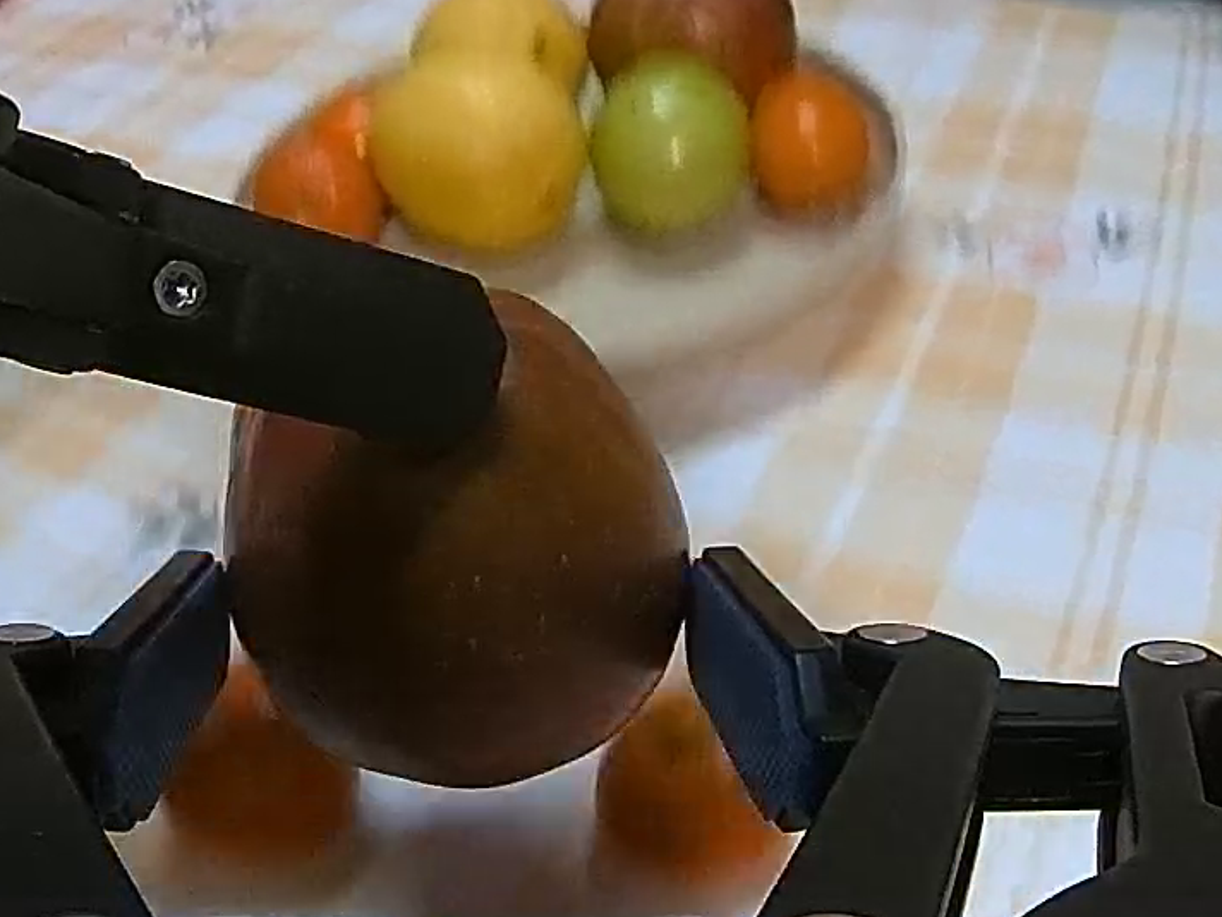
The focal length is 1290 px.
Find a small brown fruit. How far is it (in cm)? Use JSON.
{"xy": [453, 617], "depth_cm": 12.8}
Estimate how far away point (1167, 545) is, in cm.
24.0
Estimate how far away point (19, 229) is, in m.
0.093
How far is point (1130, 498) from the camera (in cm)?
25.3
